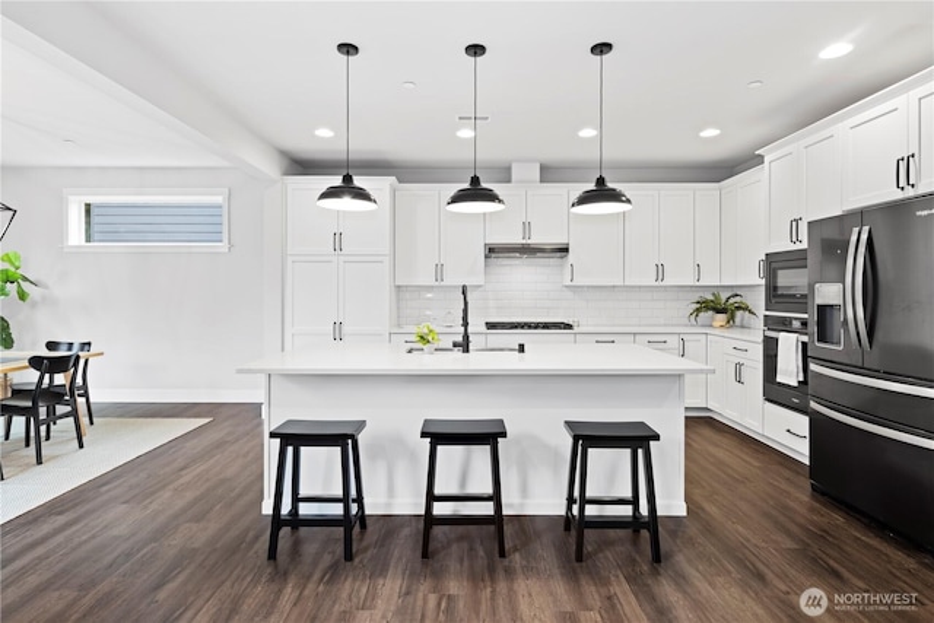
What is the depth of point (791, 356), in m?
3.846
